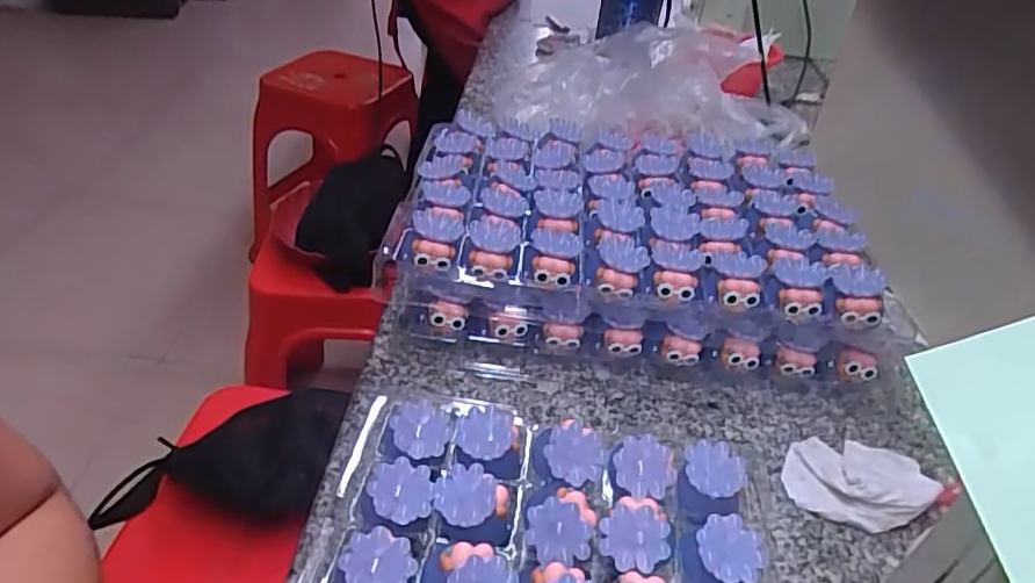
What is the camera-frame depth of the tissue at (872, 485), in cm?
46.4
